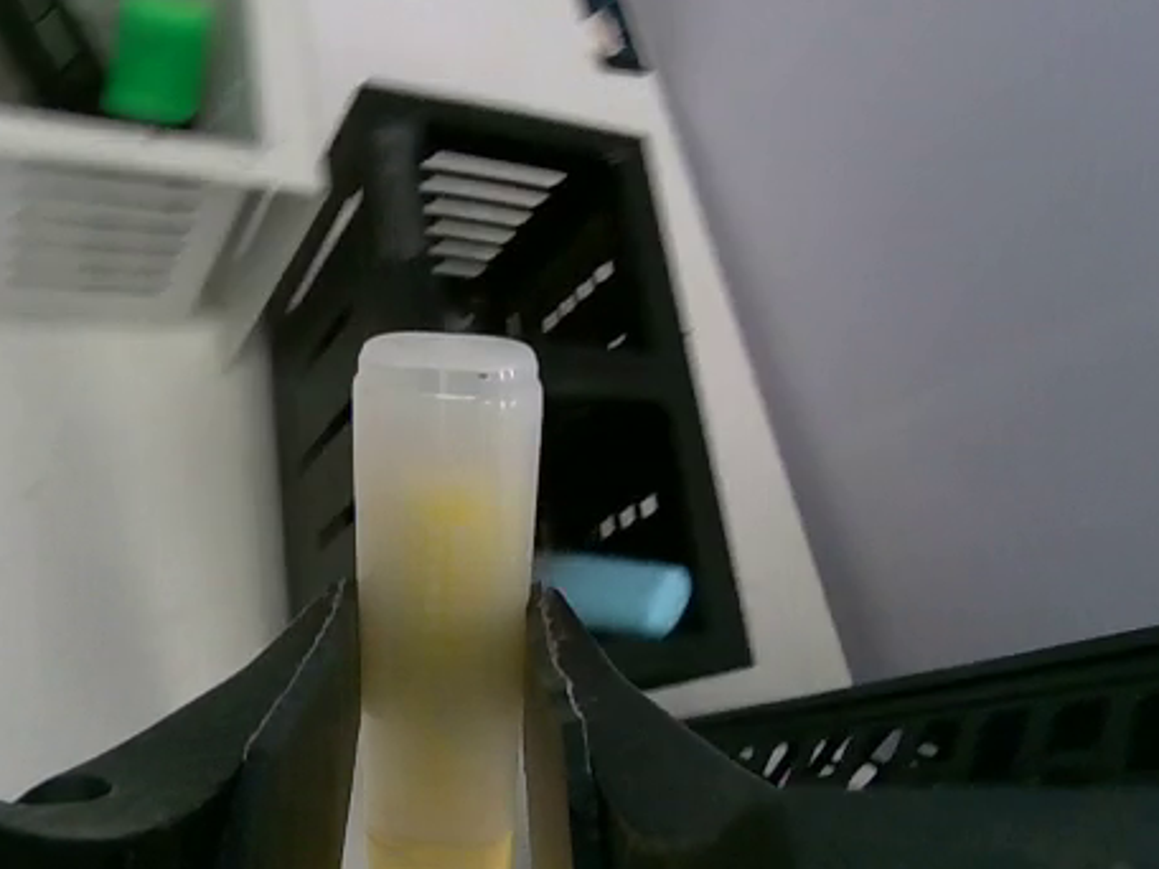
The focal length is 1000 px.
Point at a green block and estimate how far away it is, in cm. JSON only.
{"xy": [166, 26], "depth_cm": 29.3}
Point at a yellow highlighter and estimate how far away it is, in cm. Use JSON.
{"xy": [448, 407], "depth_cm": 12.9}
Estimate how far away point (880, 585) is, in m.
0.490
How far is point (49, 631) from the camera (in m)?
0.338
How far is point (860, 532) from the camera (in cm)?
49.6
